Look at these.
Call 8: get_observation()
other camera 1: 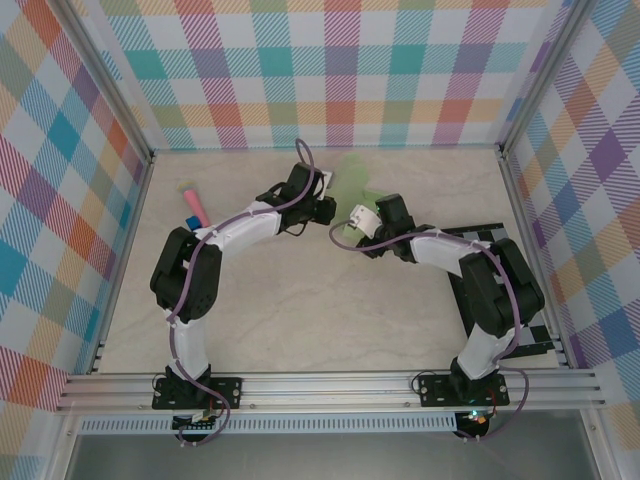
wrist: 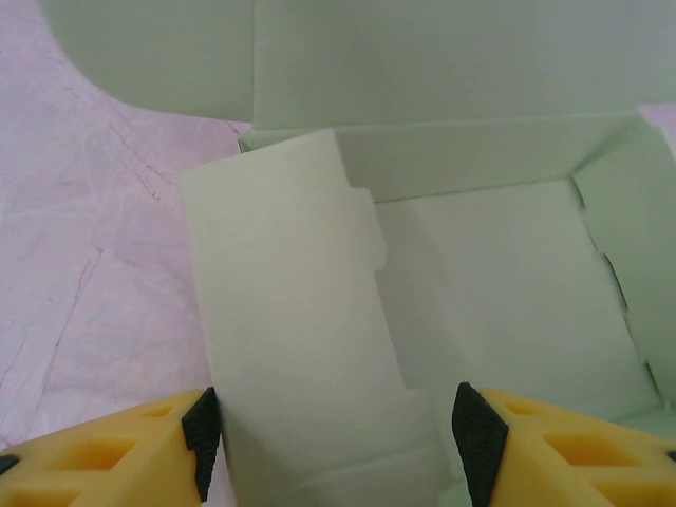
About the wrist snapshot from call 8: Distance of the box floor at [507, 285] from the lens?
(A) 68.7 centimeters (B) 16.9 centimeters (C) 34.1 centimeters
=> B
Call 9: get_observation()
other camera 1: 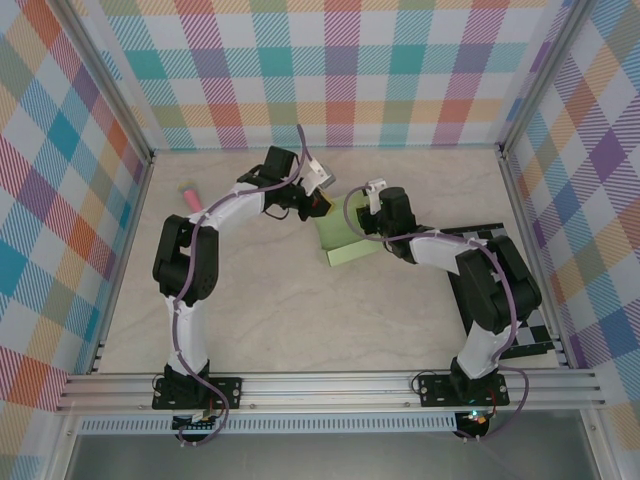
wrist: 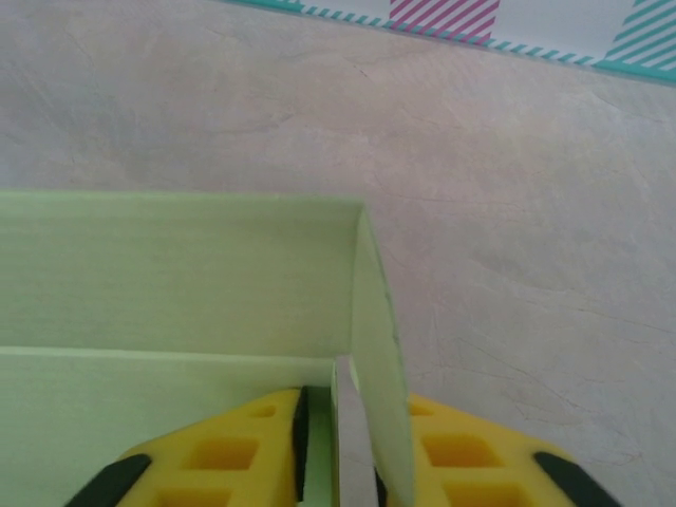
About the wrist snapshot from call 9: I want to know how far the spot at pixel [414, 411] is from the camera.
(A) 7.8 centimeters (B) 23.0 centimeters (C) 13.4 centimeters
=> A
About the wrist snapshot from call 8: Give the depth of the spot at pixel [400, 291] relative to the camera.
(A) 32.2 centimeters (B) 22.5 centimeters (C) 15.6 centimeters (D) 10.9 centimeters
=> C
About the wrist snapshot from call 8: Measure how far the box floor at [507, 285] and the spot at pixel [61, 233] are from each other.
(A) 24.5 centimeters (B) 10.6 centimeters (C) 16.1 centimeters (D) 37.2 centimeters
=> C
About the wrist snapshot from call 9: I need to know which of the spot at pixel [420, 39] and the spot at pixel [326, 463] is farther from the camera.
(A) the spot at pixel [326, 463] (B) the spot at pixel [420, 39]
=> B
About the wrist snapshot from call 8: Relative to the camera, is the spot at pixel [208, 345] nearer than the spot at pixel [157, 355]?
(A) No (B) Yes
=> B
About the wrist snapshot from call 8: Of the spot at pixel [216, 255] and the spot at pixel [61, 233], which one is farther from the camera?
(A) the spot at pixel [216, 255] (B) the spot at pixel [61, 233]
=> B
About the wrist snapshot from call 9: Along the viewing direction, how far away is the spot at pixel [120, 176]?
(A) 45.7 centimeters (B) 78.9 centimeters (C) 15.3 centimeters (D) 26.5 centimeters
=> D
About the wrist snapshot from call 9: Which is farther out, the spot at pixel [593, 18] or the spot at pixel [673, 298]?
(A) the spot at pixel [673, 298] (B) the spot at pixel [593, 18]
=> B
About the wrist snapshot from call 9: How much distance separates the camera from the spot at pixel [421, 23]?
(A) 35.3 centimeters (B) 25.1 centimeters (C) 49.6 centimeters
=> A
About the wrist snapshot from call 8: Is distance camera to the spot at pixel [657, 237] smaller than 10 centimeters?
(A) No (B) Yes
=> A
